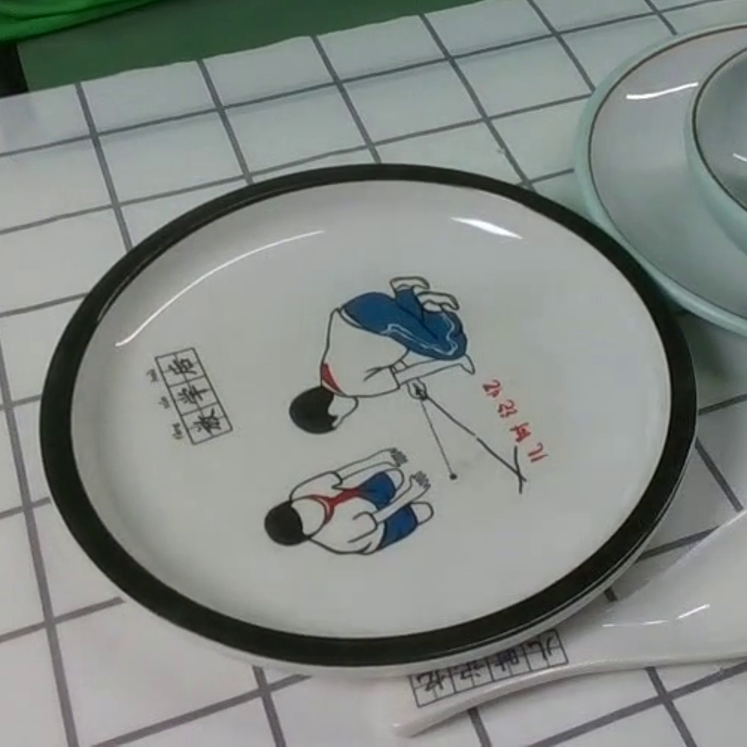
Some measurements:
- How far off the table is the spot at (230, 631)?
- 23 mm
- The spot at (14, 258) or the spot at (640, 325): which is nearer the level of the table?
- the spot at (14, 258)
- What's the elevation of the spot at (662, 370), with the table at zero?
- 22 mm
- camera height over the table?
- 323 mm
